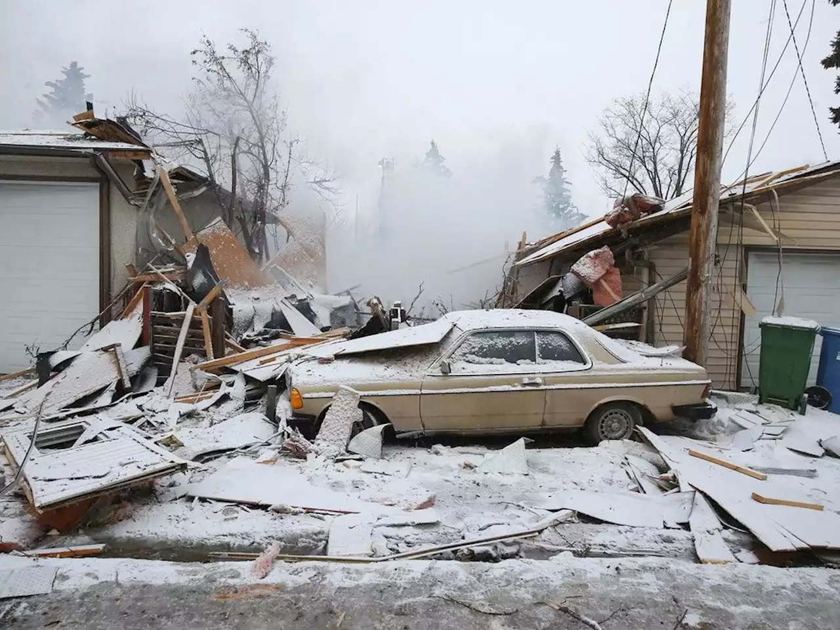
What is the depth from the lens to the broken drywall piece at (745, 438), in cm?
610.2
